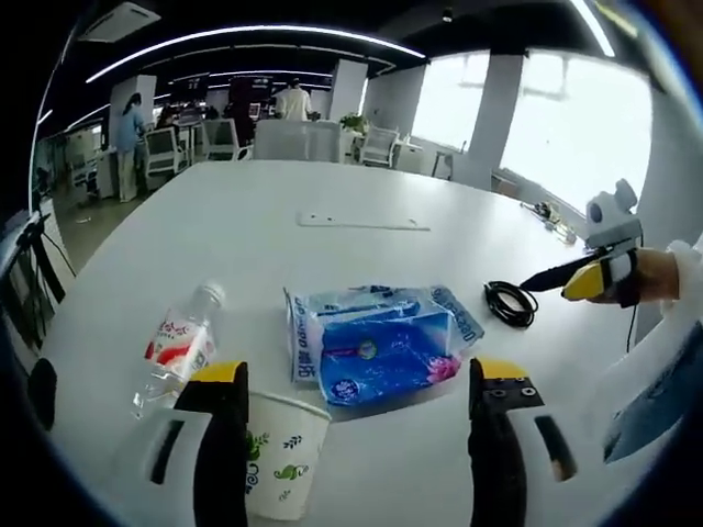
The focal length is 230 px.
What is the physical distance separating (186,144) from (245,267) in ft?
11.669

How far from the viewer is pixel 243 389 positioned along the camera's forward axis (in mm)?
80

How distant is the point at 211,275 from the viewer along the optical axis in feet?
0.886

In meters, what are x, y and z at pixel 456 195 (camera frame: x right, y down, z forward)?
(0.405, -0.274, 0.885)

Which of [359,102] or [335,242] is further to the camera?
[359,102]

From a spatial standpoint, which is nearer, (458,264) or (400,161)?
(458,264)

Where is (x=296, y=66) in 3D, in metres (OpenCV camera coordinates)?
(-1.579, -4.854, 4.081)

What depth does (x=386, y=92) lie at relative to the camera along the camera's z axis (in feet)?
15.497

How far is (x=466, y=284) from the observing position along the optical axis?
358 mm

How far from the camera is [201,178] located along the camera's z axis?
592 millimetres

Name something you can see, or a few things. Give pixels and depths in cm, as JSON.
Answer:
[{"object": "bottle", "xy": [176, 348], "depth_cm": 12.3}]

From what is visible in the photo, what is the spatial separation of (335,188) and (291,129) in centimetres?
62.2

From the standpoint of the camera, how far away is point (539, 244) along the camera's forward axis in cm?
65.7

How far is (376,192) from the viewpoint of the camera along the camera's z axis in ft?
2.207

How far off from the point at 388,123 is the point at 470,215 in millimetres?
5127

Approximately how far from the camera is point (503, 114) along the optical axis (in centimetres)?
203.8

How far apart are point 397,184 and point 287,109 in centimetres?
215.7

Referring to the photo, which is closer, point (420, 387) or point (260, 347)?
point (420, 387)
